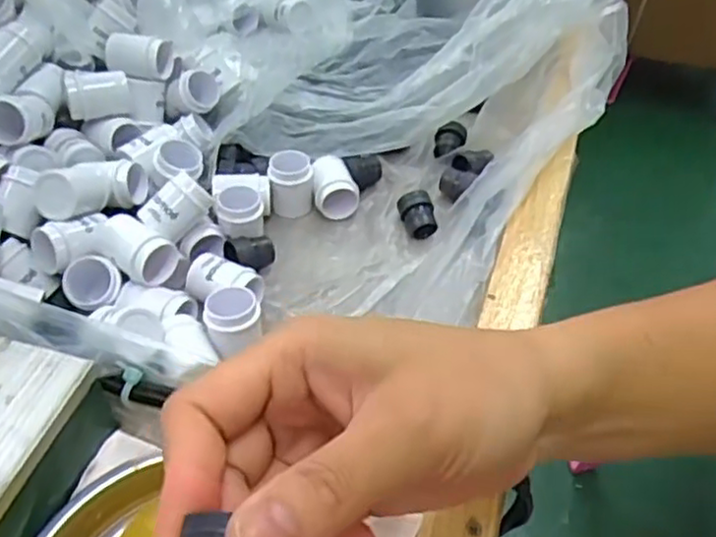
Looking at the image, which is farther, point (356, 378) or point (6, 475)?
point (6, 475)

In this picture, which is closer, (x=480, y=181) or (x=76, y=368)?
(x=76, y=368)

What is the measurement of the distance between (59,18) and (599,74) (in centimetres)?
34.4

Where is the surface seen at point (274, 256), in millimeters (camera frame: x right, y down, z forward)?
(-48, -7, 390)

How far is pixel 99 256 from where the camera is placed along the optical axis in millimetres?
339

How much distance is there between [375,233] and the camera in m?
0.41

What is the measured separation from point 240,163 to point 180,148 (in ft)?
0.17

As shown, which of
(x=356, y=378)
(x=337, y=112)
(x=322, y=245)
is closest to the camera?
(x=356, y=378)

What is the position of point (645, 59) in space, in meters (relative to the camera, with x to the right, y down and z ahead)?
(0.621, -0.451, 1.461)

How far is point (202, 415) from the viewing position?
0.610 feet

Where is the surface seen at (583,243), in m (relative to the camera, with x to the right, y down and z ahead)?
(0.445, -0.049, 1.335)

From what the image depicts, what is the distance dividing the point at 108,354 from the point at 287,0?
31.0 cm

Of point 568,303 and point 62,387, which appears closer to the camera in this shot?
point 62,387

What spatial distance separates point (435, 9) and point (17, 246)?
337 mm

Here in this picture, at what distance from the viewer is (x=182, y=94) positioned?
42.4 centimetres

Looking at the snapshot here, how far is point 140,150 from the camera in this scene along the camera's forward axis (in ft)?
1.27

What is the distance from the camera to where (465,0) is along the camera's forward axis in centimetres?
50.6

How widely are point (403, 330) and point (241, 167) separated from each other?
0.25 meters

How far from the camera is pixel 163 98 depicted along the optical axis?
42.6 centimetres

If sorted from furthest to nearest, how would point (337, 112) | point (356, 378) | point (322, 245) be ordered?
point (337, 112) > point (322, 245) > point (356, 378)

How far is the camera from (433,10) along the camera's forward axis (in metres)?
0.51

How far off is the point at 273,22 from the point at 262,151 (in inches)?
5.42

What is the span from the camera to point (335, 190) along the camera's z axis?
40.0cm
